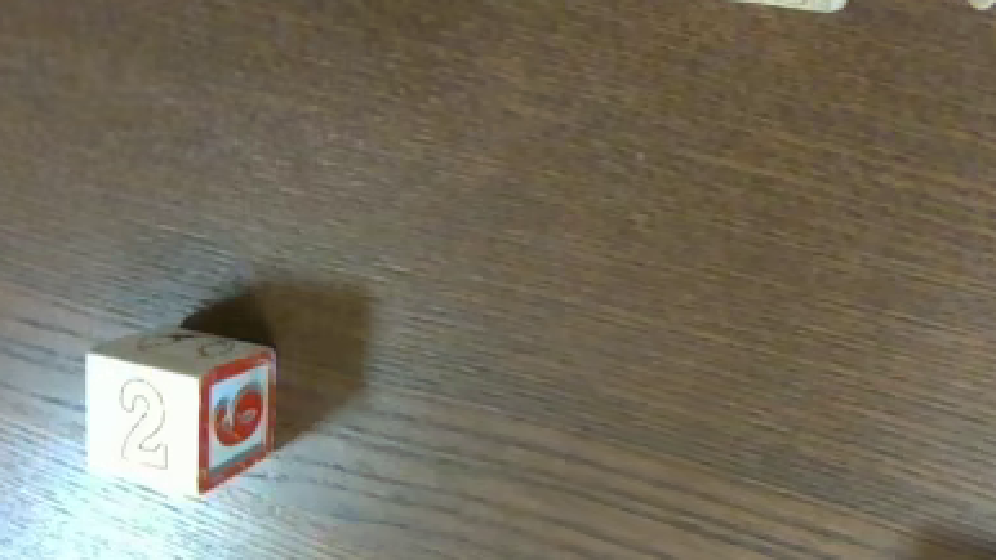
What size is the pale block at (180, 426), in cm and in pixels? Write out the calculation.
True span ≈ 3.9 cm
Endpoints: (180, 331), (180, 491)
Span in the image = 491 − 331 = 160 px
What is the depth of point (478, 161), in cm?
18.6
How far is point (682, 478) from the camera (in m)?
0.189
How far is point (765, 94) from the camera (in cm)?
16.8
